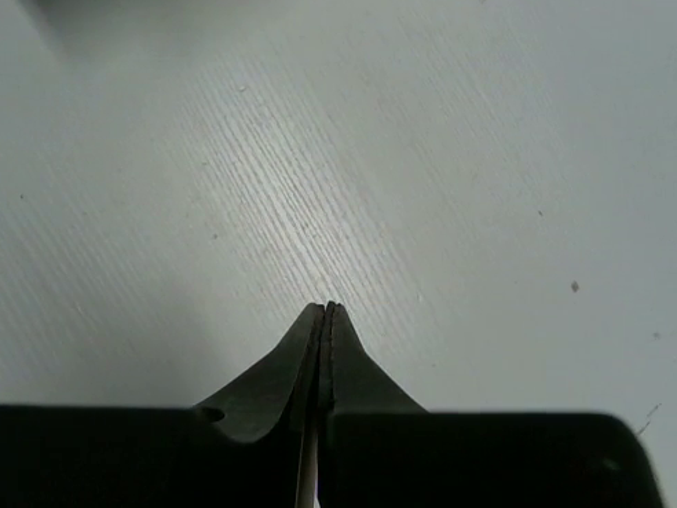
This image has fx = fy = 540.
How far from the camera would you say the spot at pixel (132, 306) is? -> around 302mm
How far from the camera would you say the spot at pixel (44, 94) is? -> around 300mm
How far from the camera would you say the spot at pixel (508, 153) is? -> around 357mm
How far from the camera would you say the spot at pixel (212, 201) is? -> around 315mm
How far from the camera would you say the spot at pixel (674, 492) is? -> around 368mm
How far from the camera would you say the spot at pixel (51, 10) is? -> around 304mm
